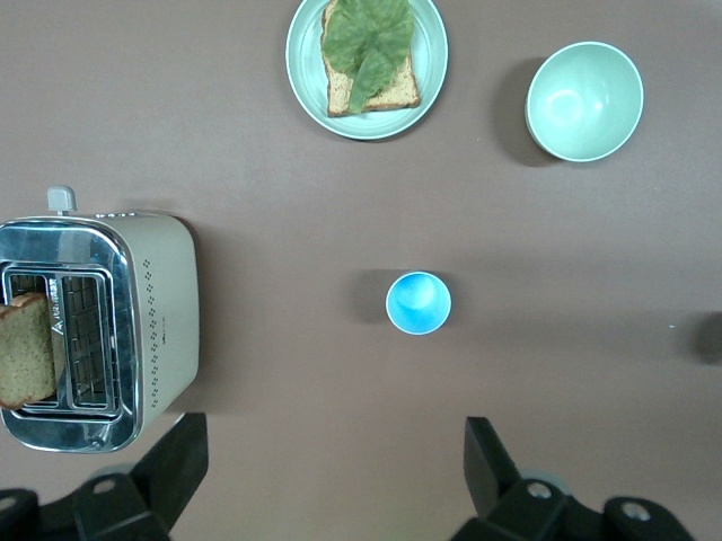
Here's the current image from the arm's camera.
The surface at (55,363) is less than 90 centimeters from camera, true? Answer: yes
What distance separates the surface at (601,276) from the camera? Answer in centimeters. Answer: around 59.7 centimeters
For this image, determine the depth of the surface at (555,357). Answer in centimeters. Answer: around 61.9 centimeters
